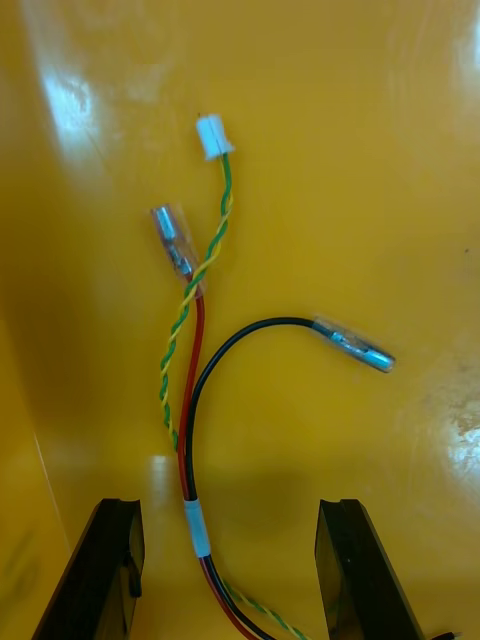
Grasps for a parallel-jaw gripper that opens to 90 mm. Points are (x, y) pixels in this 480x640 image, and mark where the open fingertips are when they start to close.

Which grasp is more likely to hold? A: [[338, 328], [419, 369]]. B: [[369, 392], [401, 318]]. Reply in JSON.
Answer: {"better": "B", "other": "slips"}

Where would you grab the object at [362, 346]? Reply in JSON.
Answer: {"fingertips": [[336, 388], [396, 308]]}

